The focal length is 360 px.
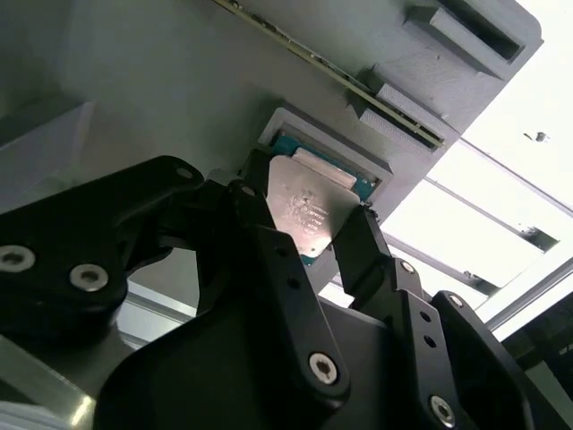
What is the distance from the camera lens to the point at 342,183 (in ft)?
0.470

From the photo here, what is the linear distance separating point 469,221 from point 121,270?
0.560 feet

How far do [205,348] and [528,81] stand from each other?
16.2cm

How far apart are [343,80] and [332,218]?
0.057 m

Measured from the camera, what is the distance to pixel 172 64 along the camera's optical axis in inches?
5.49

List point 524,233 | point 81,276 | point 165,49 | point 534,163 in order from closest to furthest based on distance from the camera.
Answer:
point 81,276 → point 165,49 → point 534,163 → point 524,233

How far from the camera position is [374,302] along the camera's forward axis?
0.367ft

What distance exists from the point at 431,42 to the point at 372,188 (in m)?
0.060

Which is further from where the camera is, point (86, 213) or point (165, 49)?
point (165, 49)

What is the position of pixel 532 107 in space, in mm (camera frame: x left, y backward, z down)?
(-106, -151, -46)

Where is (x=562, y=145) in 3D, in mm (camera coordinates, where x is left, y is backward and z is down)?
(-126, -160, -31)

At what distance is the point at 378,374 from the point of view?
7.5cm

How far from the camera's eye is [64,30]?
13.4 cm

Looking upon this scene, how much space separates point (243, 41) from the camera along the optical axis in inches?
5.28

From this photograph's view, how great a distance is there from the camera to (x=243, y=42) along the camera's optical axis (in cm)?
13.4

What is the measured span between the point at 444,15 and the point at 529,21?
0.125 feet

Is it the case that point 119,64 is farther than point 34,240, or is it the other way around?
point 119,64

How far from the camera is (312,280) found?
185mm

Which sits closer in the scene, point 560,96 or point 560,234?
point 560,96

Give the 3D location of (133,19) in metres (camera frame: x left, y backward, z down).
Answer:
(0.057, -0.131, -0.073)

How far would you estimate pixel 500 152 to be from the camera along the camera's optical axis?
6.38 inches

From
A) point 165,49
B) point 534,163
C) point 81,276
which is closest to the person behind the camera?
point 81,276

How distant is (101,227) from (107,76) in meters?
0.097
